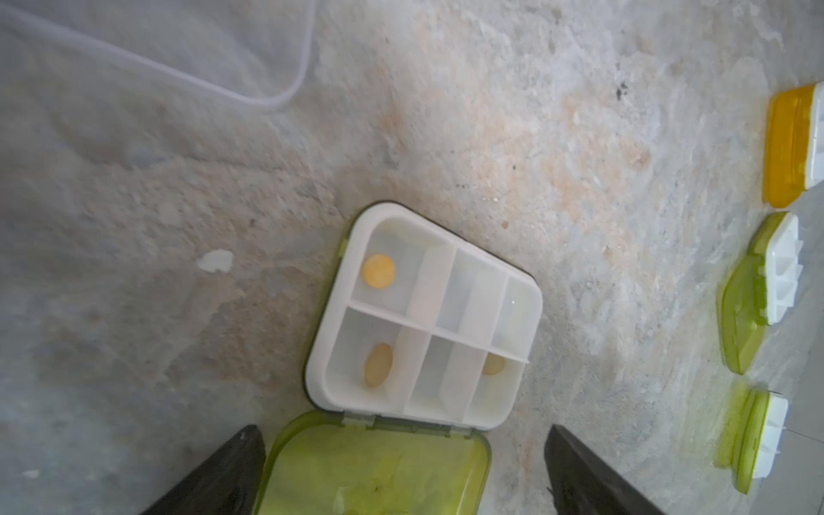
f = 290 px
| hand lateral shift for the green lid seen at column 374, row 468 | left: 1.1 cm |
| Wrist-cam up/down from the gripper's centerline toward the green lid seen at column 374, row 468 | down |
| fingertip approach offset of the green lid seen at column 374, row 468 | 1.0 cm |
